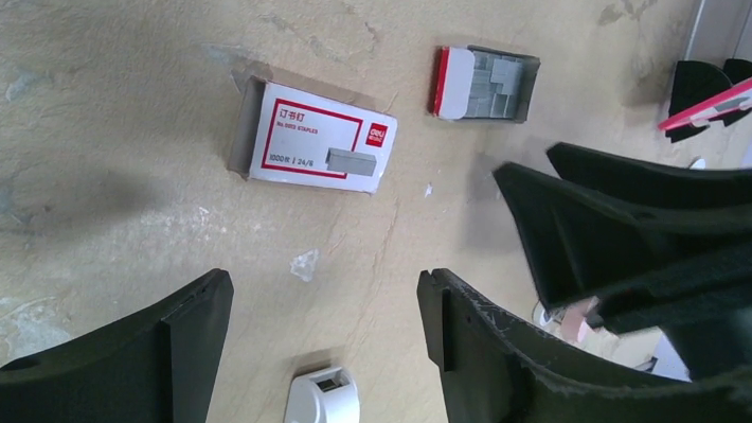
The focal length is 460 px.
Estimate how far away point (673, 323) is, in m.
0.20
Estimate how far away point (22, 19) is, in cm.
12.8
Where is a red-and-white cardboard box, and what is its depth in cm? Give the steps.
Location: (314, 138)
Edges: (315, 186), (332, 100)
Span in the image = √((332 − 315)² + (186 − 100)²) = 88 px
True span ≈ 3.6 cm
Distance from the camera = focal length × true span / span in the image = 460 × 3.6 / 88 = 18.8 cm
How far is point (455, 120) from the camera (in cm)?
24.6
